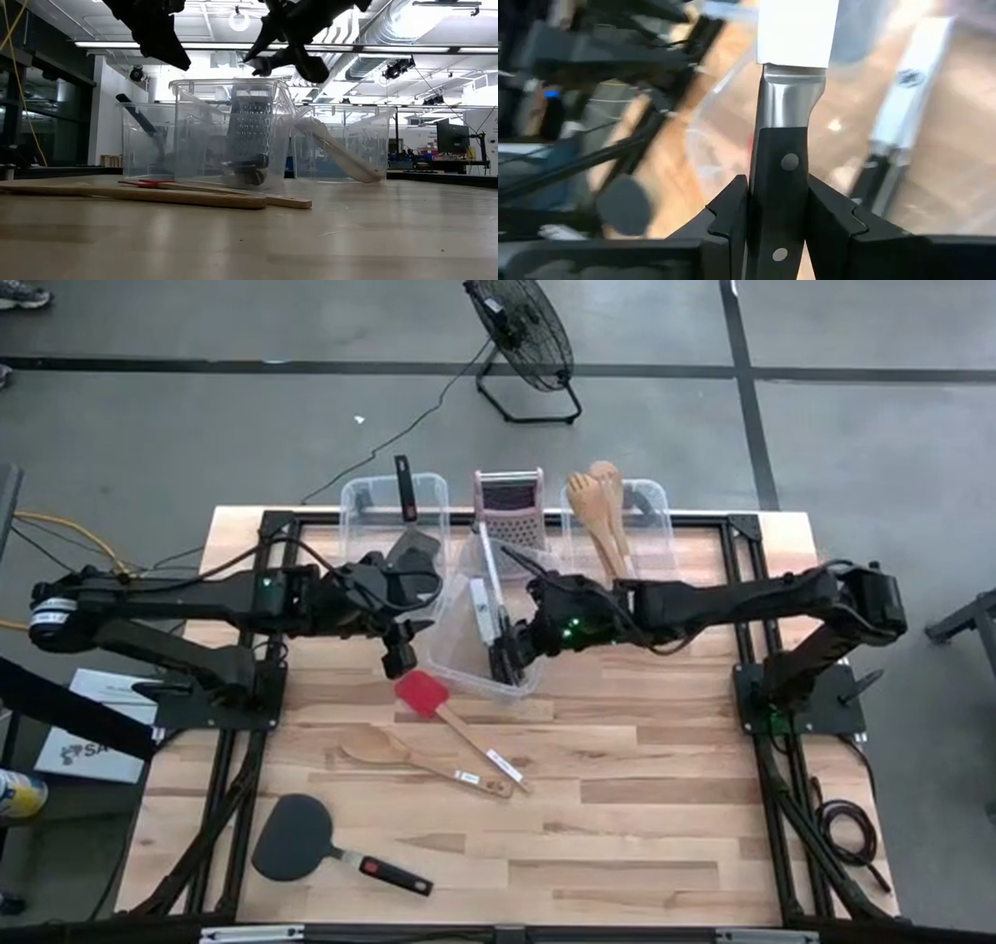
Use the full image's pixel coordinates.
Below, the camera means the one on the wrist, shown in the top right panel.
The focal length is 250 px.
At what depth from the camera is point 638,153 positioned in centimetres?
54.5

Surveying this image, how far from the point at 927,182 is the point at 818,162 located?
0.112 metres

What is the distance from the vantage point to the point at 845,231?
0.199 ft

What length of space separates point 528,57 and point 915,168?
0.316 metres

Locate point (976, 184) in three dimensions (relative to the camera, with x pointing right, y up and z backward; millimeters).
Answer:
(195, -39, -215)

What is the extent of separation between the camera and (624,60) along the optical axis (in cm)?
15.6

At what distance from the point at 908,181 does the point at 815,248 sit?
0.700 ft

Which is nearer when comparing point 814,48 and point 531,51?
point 814,48

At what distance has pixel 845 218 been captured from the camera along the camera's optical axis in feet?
0.216

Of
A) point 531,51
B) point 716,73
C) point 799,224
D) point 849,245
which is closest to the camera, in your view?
point 849,245

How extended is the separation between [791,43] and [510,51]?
0.171 meters

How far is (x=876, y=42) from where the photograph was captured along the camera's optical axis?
305mm

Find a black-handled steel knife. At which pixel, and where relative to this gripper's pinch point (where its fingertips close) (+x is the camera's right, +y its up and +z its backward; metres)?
(788, 117), offset (0.001, 0.026, 0.028)

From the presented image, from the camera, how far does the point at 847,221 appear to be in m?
0.065

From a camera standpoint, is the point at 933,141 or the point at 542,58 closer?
the point at 542,58

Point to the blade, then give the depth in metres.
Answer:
(797, 31), 0.077 metres

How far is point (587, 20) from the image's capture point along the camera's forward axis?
17.6cm

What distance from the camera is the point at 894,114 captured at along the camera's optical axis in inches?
8.69

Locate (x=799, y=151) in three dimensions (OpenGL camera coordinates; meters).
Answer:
(0.016, -0.004, -0.083)
